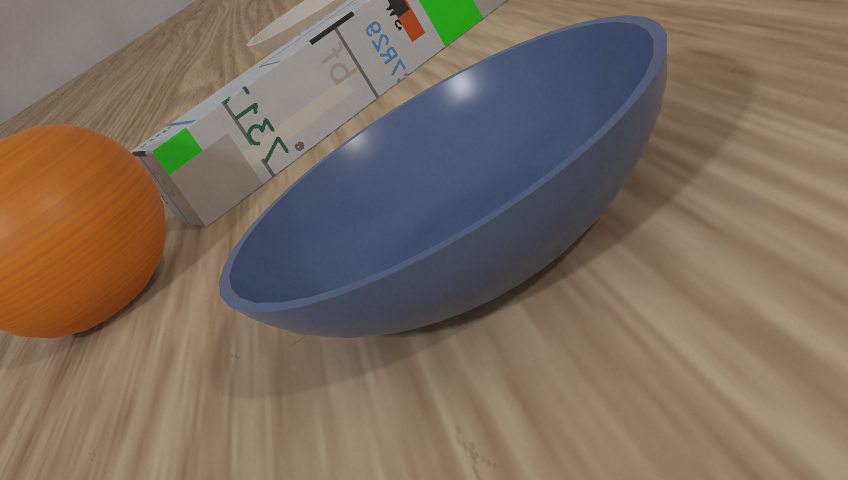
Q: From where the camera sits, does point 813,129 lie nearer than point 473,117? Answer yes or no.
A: Yes
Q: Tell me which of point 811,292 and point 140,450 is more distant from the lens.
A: Farther: point 140,450
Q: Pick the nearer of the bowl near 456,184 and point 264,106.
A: The bowl near 456,184.
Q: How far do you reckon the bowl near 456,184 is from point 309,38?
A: Looks like 19.3 centimetres.
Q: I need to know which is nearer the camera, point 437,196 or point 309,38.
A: Point 437,196 is nearer.
